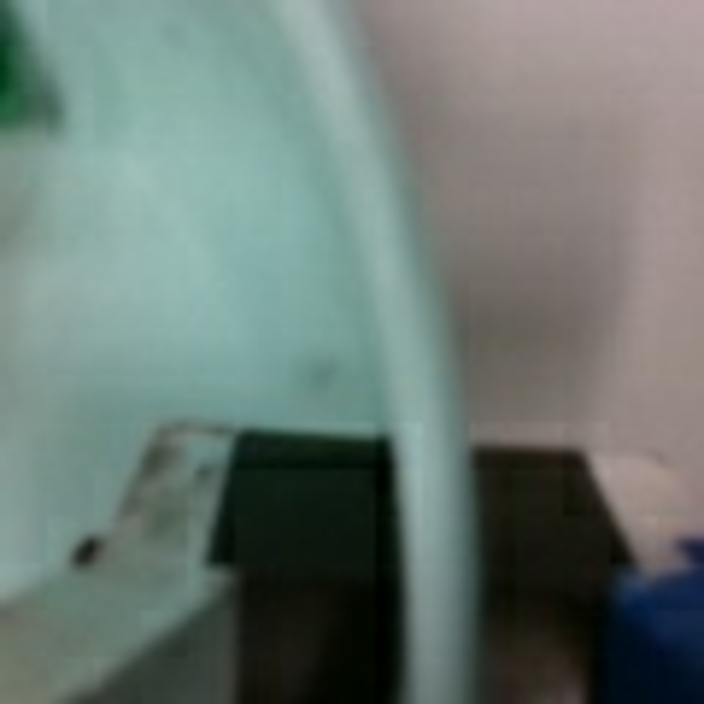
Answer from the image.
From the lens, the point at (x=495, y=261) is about 0.151 m away.
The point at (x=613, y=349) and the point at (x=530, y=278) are 0.018 m apart.
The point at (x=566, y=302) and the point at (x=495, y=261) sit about 0.014 m from each other.
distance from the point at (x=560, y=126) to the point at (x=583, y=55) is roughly 0.011 m
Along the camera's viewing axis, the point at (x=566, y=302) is 0.151 m out.
